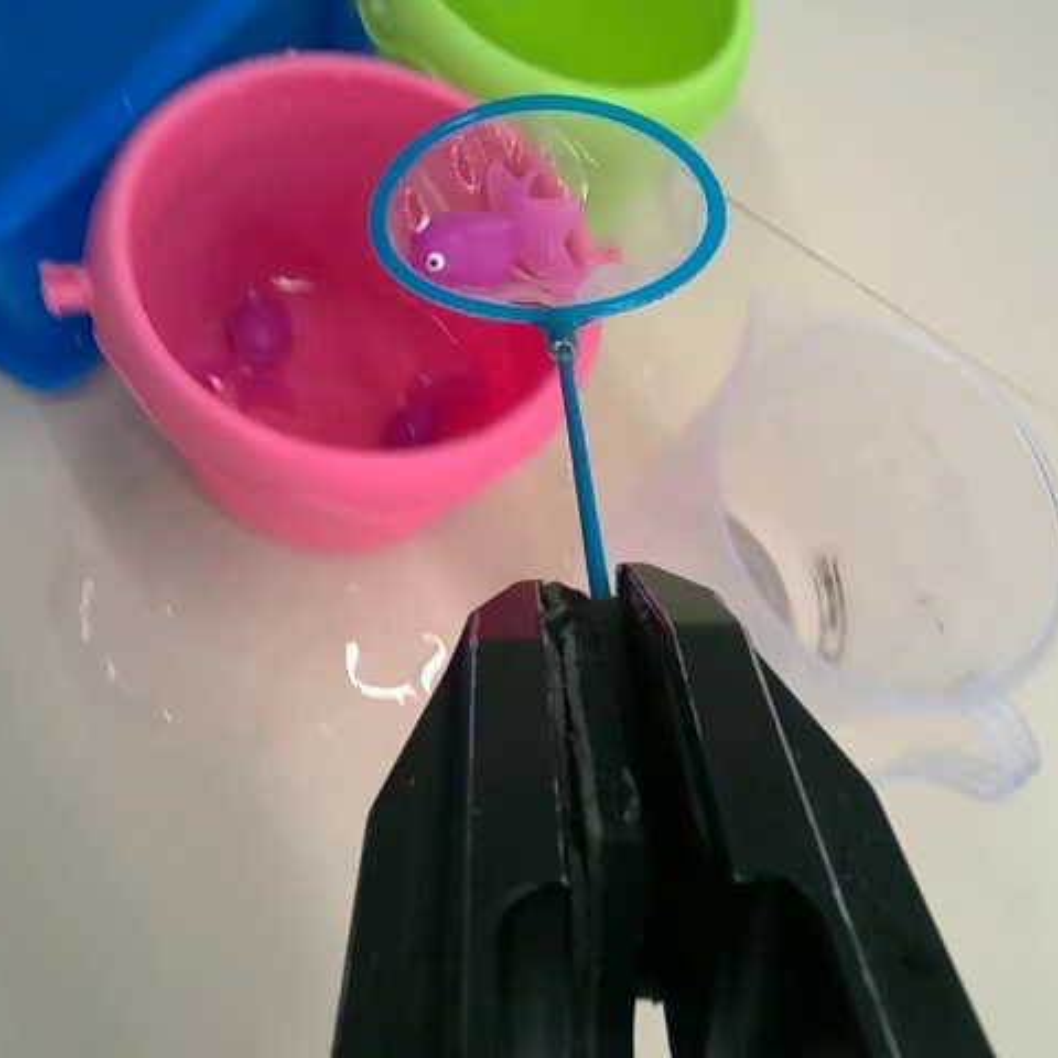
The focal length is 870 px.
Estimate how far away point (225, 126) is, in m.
0.199
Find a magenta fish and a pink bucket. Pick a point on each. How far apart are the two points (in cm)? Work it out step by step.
Magenta fish: at (472, 247), depth ≈ 18.5 cm
Pink bucket: at (314, 115), depth ≈ 20.8 cm
Gap across the image ≈ 5.7 cm
Depth gap = 20.8 - 18.5 = 2.3 cm
Total distance = √(gap across the image² + depth gap²) = √(5.7² + 2.3²) = 6.1 cm
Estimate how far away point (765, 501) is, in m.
0.292
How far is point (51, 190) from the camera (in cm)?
19.2
